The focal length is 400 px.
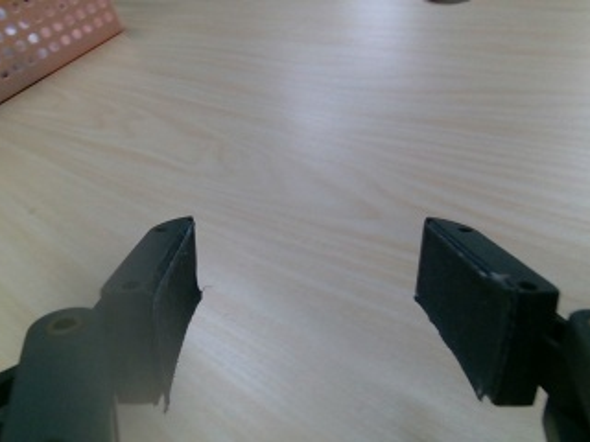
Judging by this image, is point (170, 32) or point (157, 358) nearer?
point (157, 358)

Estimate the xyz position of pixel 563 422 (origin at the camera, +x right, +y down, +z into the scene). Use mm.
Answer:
(42, 32, 66)

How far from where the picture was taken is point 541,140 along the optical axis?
0.220 m

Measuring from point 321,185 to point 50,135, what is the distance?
0.248 meters

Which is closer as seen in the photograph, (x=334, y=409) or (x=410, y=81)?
(x=334, y=409)

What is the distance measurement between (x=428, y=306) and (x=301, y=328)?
80 mm

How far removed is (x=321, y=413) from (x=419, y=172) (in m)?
0.134

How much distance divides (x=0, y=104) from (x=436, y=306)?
0.467 meters

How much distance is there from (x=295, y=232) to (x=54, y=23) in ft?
1.278

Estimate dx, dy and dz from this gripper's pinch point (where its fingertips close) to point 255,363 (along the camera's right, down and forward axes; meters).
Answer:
(-0.018, 0.051, 0.049)

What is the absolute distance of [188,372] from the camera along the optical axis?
0.163m

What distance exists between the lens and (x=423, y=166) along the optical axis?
0.729 feet

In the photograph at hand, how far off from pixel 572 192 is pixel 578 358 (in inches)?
6.30

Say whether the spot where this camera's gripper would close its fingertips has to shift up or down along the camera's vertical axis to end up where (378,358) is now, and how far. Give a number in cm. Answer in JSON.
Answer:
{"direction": "down", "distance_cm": 4.6}

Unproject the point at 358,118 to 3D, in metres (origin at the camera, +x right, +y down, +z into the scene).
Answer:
(0.041, -0.066, 0.263)

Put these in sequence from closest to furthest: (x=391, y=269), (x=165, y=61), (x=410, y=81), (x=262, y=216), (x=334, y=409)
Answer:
(x=334, y=409) → (x=391, y=269) → (x=262, y=216) → (x=410, y=81) → (x=165, y=61)

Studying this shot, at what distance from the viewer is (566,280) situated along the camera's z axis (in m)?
0.164

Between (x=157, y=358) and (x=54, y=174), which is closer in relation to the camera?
(x=157, y=358)

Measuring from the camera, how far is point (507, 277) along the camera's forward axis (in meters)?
0.074

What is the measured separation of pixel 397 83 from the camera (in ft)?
0.925

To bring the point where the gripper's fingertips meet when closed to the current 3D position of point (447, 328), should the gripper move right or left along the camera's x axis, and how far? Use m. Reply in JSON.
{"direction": "right", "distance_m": 0.031}

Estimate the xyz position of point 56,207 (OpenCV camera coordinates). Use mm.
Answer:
(-158, -9, 255)

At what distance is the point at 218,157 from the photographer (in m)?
0.261

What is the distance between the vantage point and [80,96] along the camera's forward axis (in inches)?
14.39

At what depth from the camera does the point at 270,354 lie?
0.163 meters

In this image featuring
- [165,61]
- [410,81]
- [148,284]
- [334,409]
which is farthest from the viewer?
[165,61]

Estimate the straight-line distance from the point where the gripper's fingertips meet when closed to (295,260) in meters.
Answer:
0.082
